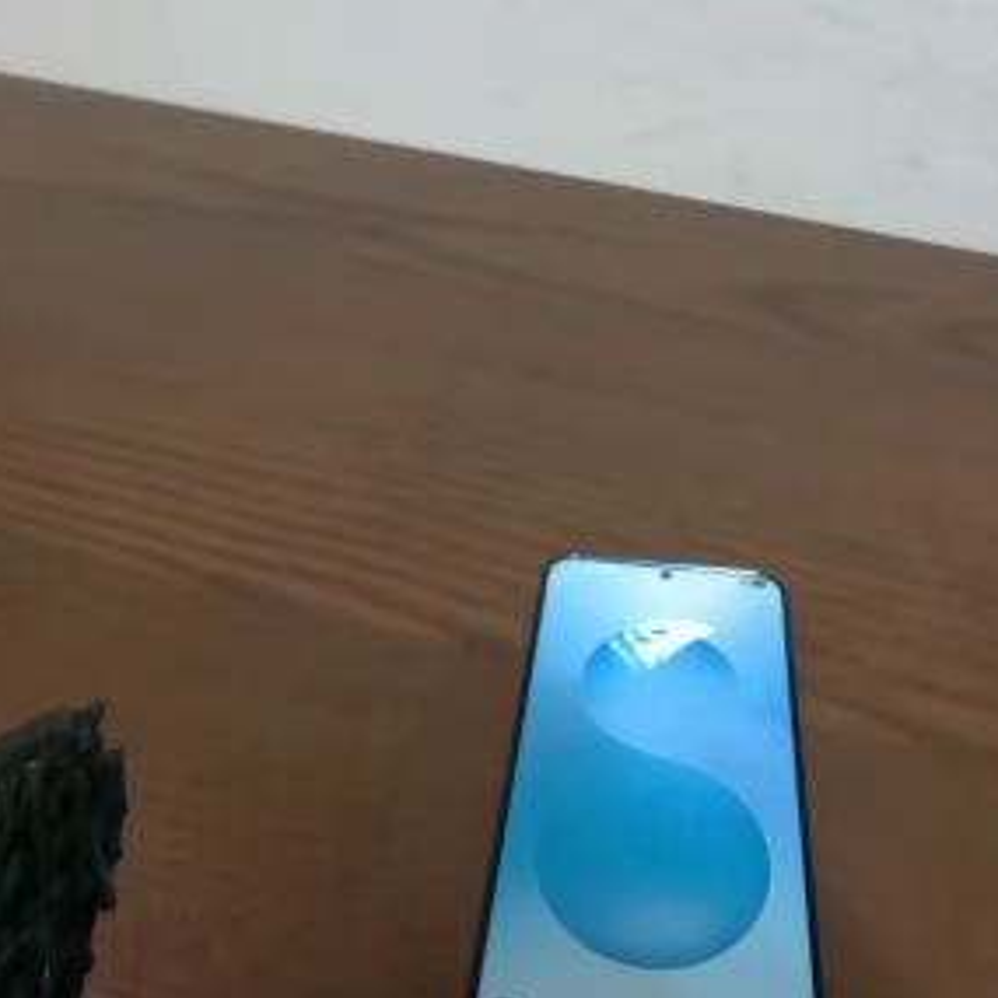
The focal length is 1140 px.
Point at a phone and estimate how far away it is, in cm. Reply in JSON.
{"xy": [646, 877], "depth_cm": 26.2}
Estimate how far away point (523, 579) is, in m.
0.355
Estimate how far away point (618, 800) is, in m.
0.279
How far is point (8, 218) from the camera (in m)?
0.512
